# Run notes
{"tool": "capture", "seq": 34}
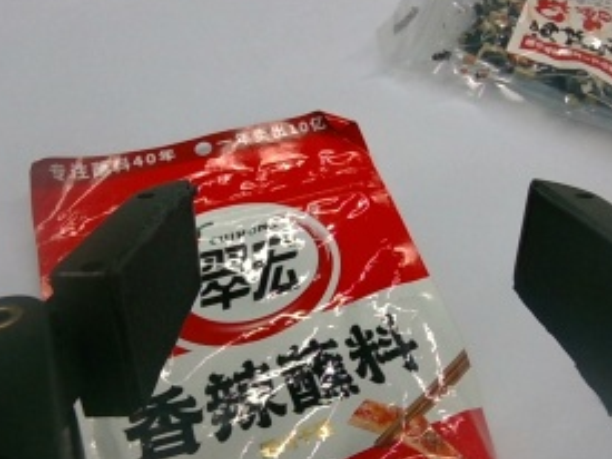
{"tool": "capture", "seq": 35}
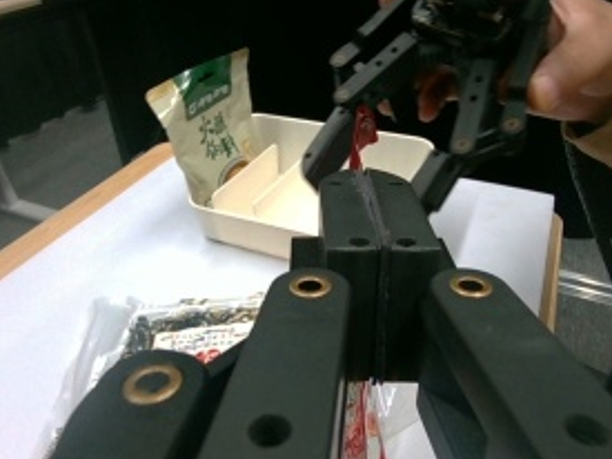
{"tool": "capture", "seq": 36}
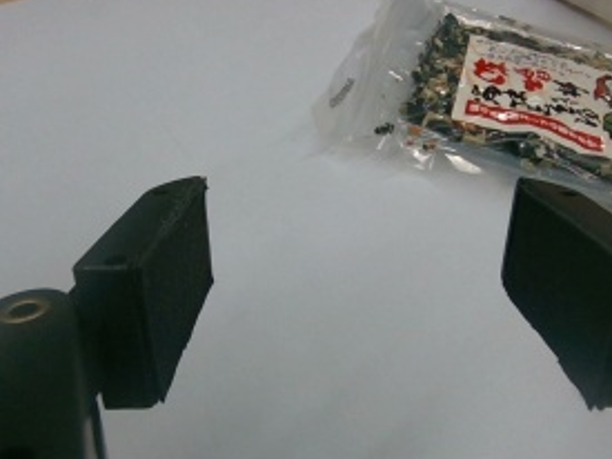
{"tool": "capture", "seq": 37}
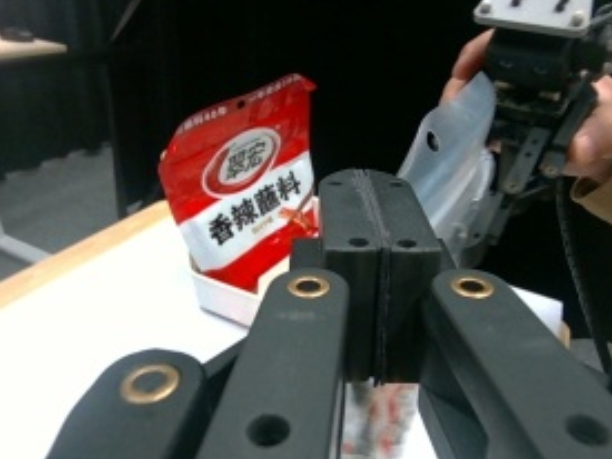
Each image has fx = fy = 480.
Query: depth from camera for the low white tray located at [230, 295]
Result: 46 cm.
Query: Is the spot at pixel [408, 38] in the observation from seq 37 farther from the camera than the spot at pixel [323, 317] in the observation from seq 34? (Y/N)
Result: Y.
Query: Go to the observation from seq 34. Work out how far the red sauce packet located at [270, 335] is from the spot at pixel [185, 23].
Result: 21 cm.
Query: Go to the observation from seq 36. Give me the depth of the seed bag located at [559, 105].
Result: 28 cm.
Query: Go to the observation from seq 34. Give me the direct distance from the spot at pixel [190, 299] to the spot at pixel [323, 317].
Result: 10 cm.
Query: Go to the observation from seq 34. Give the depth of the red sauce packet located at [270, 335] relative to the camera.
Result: 20 cm.
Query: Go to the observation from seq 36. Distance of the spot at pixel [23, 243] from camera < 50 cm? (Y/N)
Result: Y.
